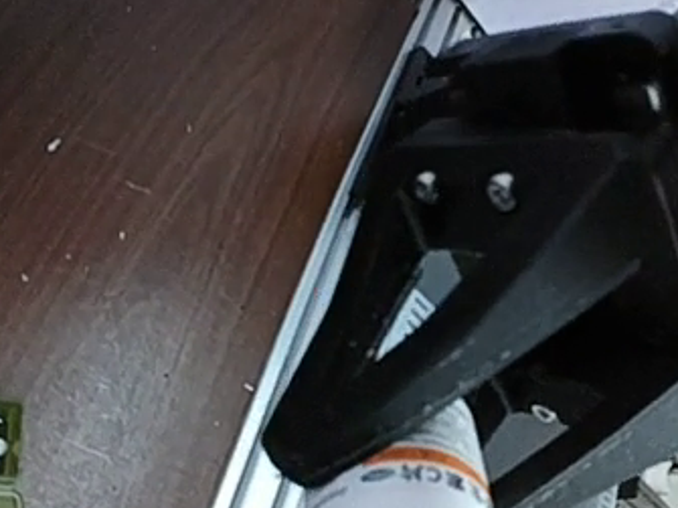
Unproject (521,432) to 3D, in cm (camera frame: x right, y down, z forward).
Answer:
(3.8, 3.7, 13.5)

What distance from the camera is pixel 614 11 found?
0.649 meters

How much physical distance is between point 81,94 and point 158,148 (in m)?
0.059

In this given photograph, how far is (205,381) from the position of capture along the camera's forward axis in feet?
1.280

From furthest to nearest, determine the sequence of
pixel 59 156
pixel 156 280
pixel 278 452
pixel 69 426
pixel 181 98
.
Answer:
1. pixel 181 98
2. pixel 156 280
3. pixel 59 156
4. pixel 69 426
5. pixel 278 452

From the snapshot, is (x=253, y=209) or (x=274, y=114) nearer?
(x=253, y=209)

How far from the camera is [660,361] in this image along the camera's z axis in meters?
0.129

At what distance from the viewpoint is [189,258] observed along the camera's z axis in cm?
40.3

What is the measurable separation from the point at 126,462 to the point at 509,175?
0.293 metres

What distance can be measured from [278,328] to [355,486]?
0.338 metres

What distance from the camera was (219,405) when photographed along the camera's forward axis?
0.394m

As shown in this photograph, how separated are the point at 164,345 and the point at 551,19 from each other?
542 millimetres

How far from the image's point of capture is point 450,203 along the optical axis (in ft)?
0.445

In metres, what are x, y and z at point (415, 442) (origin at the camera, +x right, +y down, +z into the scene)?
(0.012, 0.031, 0.107)

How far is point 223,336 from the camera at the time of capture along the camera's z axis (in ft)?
1.338

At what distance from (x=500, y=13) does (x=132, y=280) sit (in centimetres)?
51.6

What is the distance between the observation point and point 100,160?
1.227 ft

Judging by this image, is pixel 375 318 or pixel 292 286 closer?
pixel 375 318

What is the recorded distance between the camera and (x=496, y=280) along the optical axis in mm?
109

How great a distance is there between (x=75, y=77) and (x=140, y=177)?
71mm

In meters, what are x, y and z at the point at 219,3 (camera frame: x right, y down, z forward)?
(-0.087, -0.180, 0.463)

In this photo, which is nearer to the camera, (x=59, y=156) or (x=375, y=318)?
(x=375, y=318)

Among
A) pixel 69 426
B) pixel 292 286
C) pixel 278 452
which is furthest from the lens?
pixel 292 286
